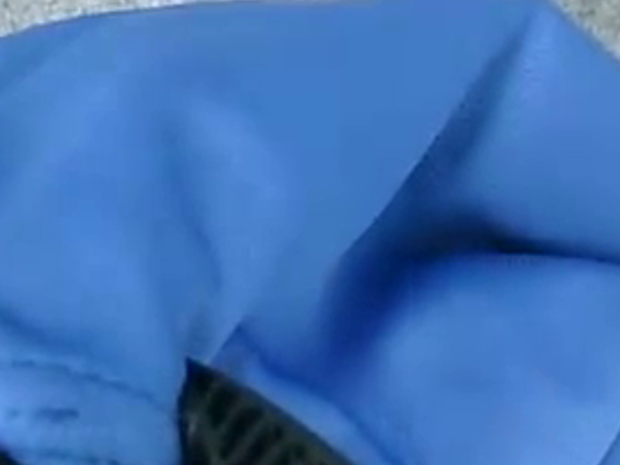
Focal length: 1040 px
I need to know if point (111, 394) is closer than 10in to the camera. yes
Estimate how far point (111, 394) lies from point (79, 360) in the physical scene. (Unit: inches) 0.2
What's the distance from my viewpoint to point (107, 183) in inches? 5.0
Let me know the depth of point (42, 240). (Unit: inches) 4.7
